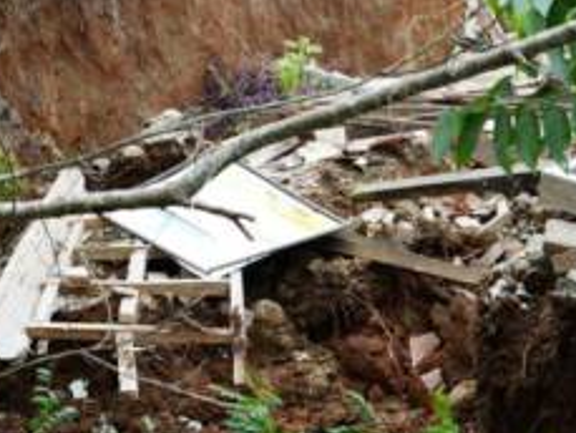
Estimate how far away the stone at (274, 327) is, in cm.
545.3
